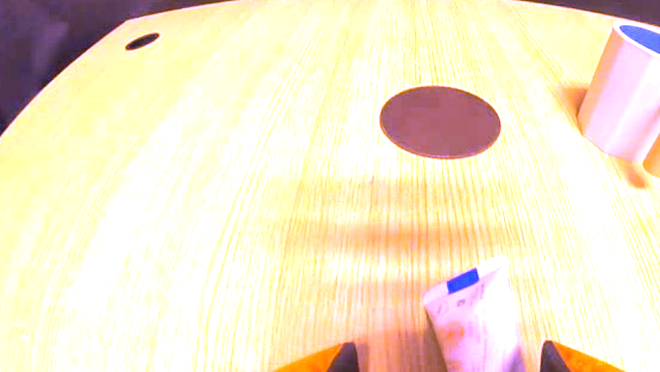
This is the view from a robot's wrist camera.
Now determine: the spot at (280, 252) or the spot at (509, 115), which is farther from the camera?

spot at (509, 115)

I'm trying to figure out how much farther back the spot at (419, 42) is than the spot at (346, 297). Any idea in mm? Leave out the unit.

195

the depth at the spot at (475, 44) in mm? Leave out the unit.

376

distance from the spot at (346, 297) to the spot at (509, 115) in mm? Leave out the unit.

211

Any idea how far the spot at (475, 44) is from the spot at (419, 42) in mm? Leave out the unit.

63

